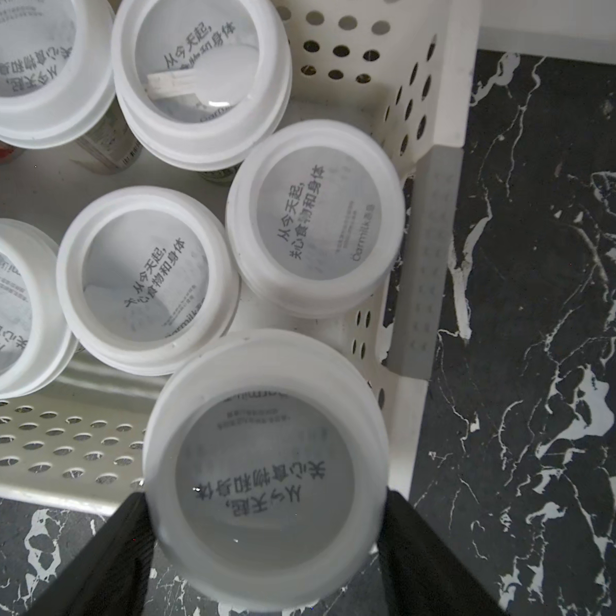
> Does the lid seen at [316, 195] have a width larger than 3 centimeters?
Yes.
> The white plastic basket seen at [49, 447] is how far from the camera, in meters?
0.171 meters.
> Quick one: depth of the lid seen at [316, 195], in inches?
5.4 inches.
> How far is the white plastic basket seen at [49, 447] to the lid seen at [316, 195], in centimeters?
16.9 centimeters.
